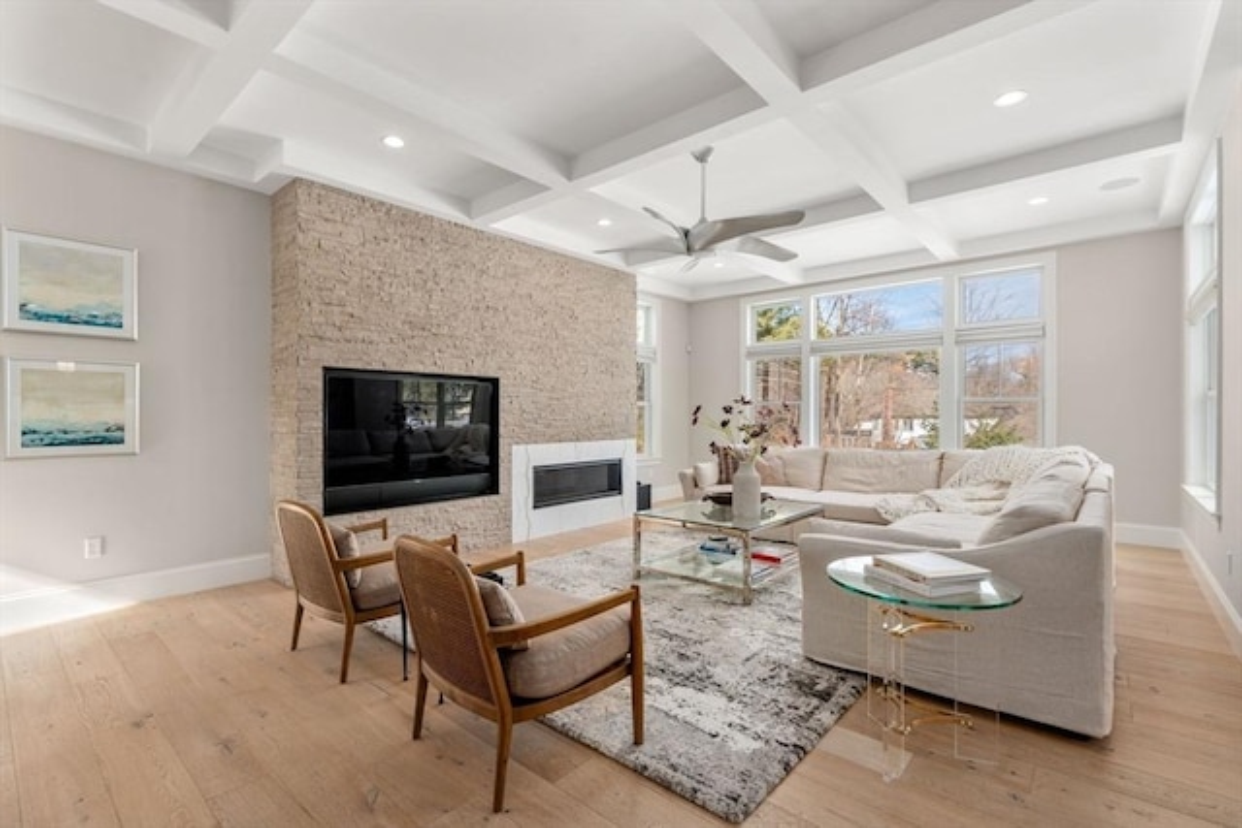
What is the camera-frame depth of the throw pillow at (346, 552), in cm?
277.9
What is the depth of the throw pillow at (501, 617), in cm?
185.8
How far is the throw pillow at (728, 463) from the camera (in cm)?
593.0
